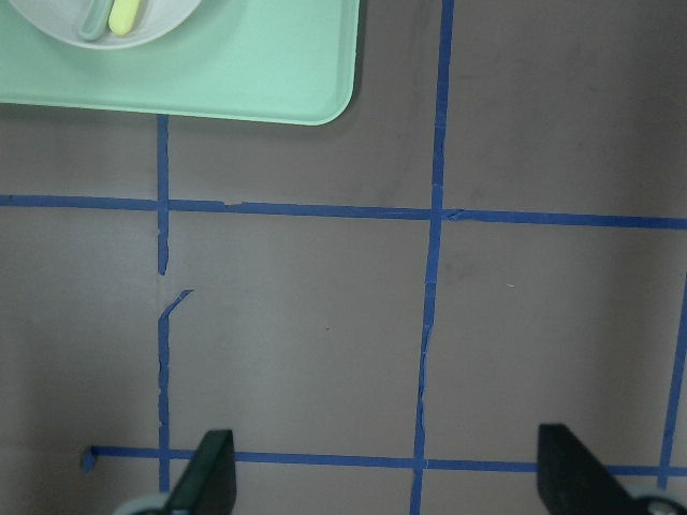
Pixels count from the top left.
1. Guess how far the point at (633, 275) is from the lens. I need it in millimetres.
449 millimetres, roughly.
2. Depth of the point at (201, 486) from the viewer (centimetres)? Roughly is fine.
The point at (201, 486) sits about 11 centimetres away.
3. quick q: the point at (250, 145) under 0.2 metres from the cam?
no
